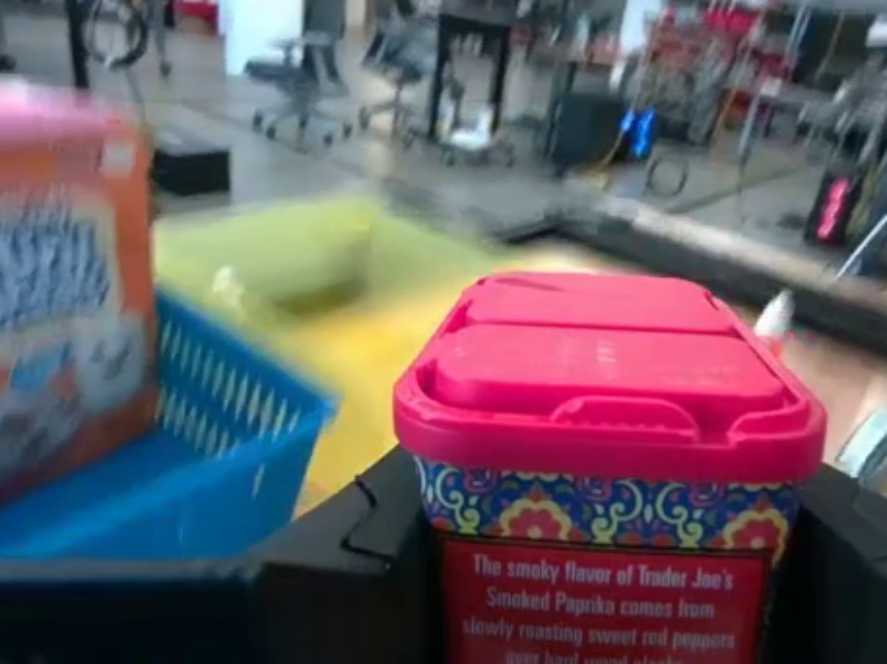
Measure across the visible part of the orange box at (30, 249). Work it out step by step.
Actual size ≈ 12.9 cm
Edges: (30, 88), (30, 486)
Apparent size = 486 − 88 = 398 px
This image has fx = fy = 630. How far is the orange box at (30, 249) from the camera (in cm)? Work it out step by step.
Distance from the camera = focal length × actual size / apparent size = 630 × 12.9 / 398 = 20.4 cm
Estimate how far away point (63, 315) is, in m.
0.199
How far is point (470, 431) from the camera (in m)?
0.064
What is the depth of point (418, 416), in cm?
6.7
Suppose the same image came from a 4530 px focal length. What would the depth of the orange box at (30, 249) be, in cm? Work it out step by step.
Distance from the camera = focal length × actual size / apparent size = 4530 × 12.9 / 398 = 146.8 cm
